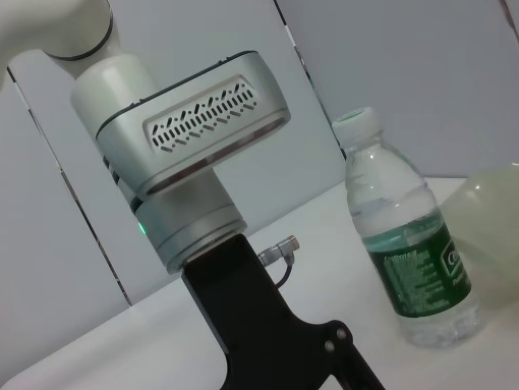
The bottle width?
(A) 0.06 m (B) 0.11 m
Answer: (A) 0.06 m
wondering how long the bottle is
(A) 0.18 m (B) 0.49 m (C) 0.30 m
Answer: (A) 0.18 m
